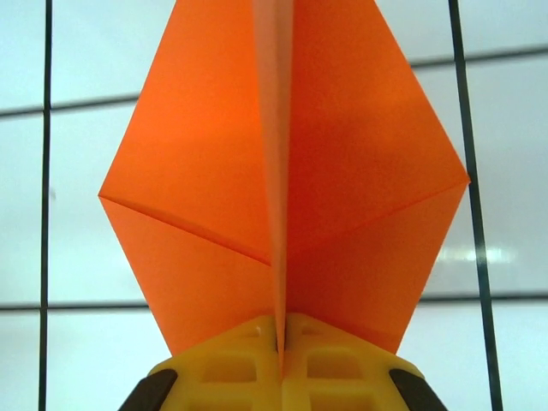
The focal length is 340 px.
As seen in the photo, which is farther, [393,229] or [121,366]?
[121,366]

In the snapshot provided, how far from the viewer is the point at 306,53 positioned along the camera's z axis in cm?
8.2

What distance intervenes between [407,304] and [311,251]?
3.3 centimetres

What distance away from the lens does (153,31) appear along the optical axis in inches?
6.58

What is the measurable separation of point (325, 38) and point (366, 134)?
0.083 ft

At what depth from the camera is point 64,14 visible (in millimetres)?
176

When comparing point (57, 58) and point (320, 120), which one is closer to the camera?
point (320, 120)

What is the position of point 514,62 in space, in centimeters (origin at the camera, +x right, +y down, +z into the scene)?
(10.1, -6.1, 14.1)

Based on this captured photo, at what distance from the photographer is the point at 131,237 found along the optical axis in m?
0.090

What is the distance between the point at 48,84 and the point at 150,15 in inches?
2.52

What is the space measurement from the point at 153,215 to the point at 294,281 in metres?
0.039

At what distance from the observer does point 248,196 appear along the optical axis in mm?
84

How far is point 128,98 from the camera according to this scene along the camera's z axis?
0.545 feet

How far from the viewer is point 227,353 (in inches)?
2.78

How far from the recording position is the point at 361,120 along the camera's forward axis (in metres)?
0.083

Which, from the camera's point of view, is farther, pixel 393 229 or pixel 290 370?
pixel 393 229

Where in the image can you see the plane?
(342, 171)

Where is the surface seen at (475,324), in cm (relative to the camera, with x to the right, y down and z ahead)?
(8.1, 4.6, 13.4)
